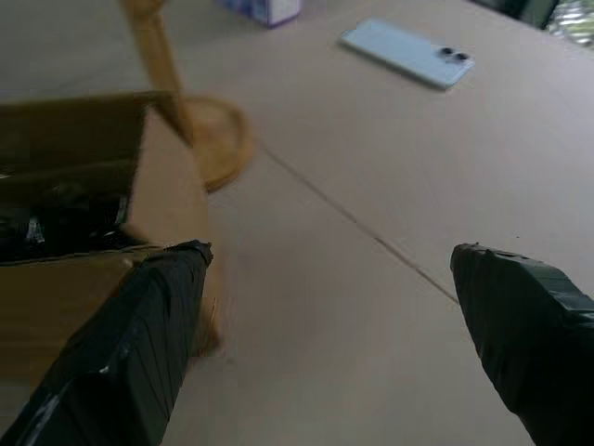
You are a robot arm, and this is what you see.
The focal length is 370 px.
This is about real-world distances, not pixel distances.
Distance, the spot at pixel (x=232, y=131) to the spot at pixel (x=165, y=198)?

About 7.7 in

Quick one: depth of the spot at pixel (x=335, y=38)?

About 18.2 in

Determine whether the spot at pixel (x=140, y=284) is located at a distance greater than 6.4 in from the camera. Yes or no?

No

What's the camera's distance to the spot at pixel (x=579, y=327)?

About 2.3 in

